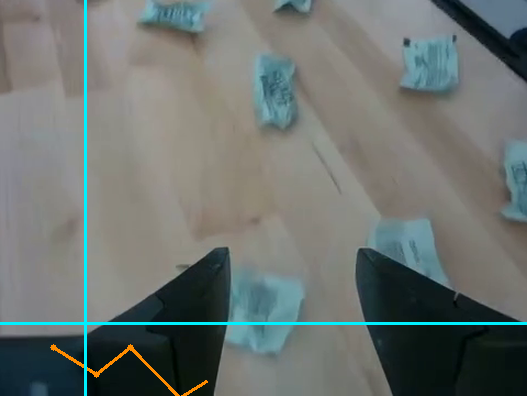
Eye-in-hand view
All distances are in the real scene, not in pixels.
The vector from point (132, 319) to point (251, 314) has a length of 9 cm.
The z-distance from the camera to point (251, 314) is 15 cm.
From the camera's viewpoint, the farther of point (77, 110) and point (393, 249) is point (77, 110).
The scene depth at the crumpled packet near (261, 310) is 15 cm.
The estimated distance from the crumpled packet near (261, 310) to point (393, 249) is 7 cm.
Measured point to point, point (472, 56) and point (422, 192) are 12 cm apart.
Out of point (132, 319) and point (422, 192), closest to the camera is point (132, 319).
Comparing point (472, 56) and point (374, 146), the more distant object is point (472, 56).
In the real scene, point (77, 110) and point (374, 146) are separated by 17 cm, point to point.
